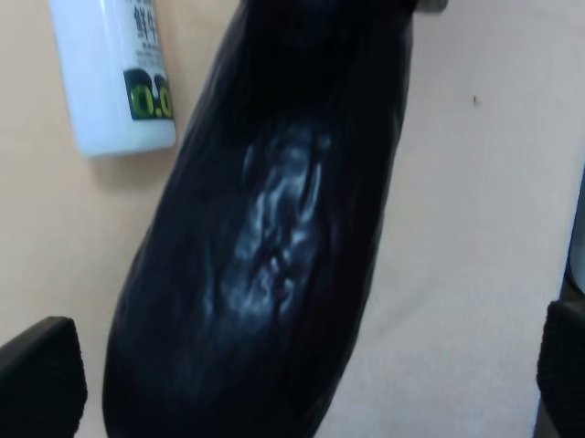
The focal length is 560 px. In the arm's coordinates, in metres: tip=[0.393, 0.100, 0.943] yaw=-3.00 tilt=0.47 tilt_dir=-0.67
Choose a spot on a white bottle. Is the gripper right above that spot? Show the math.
White bottle: at (114, 82)
Spot straight below the gripper: (421, 237)
Error right in the picture ≈ -0.143 m
Error up in the picture ≈ 0.087 m
Picture right, in the arm's axes = (cos(yaw), sin(yaw)) = (cos(-3.00), sin(-3.00)) = (-0.990, -0.141)
Picture up, in the arm's axes = (-sin(yaw), cos(yaw)) = (0.141, -0.990)
Move = error right × picture right + error up × picture up = -0.143 × (-0.990, -0.141) + 0.087 × (0.141, -0.990) = (0.154, -0.066) m
New position = tip + move = (0.393, 0.100) + (0.154, -0.066) = (0.547, 0.034) m
Length of the move = √(0.154² + (-0.066)²) = 0.168 m
Lined up (within 0.02 m)? 0.168 ≥ 0.02, so no
